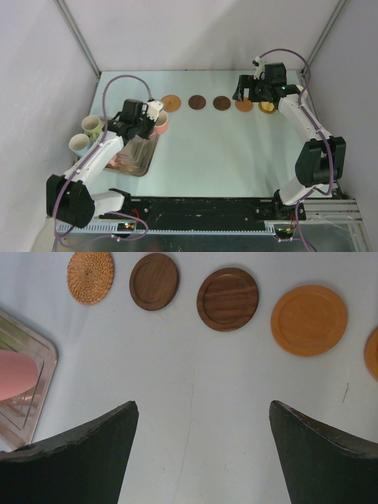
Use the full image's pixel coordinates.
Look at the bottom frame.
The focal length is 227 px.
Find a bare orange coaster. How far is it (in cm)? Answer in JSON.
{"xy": [309, 320], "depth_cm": 28.6}
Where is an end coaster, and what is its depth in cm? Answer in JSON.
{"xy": [374, 354], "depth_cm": 26.2}
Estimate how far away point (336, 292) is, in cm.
27.9
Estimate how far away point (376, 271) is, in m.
0.264
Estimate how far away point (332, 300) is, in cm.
27.6
